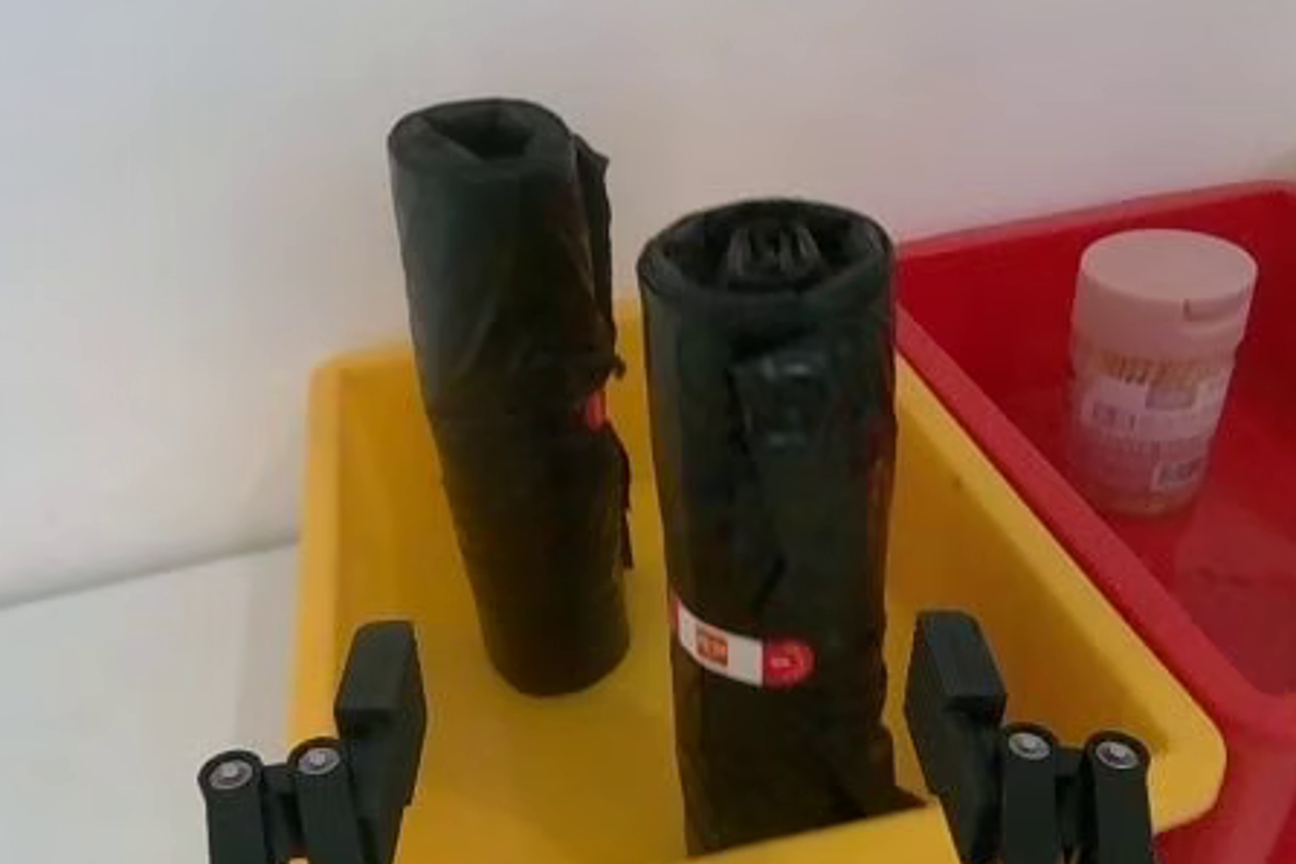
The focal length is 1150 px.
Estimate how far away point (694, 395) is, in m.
0.181
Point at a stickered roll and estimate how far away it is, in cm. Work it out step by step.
Location: (766, 526)
Endpoints: (661, 531), (890, 516)
Size in pixels = √((890 − 661)² + (531 − 516)²) = 229 px
Real size ≈ 4.1 cm
Distance from the camera = focal length × real size ÷ size in pixels = 1150 × 4.1 ÷ 229 = 20.6 cm
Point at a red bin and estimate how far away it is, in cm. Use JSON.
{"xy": [1274, 830], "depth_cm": 25.0}
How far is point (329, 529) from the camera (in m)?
0.299
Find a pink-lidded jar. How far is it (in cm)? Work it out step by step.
Location: (1164, 366)
Endpoints: (1120, 510), (1175, 231)
Size in pixels = √((1175 − 1120)² + (510 − 231)²) = 284 px
Real size ≈ 8.9 cm
Distance from the camera = focal length × real size ÷ size in pixels = 1150 × 8.9 ÷ 284 = 36.0 cm
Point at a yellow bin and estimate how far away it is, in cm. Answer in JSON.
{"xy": [352, 479], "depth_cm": 34.0}
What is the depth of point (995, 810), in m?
0.148
